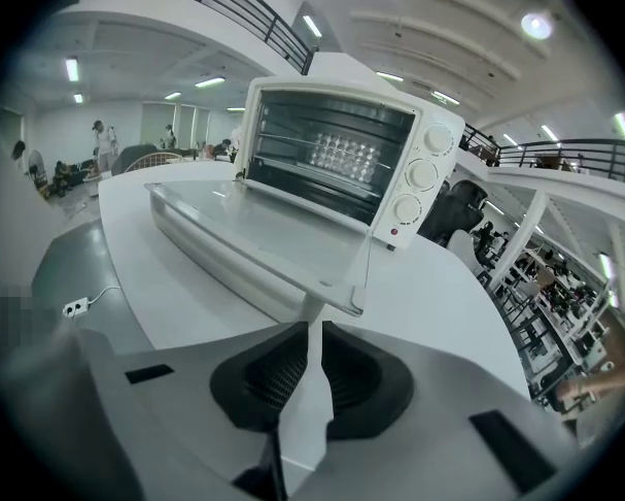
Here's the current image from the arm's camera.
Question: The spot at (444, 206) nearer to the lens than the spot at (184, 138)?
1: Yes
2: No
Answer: 1: Yes

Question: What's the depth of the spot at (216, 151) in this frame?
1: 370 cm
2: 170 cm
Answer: 1: 370 cm

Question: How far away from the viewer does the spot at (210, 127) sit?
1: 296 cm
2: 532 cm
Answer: 2: 532 cm

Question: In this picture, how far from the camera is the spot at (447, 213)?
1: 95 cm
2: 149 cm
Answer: 1: 95 cm

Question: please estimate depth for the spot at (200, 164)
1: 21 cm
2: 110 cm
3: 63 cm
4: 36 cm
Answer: 3: 63 cm

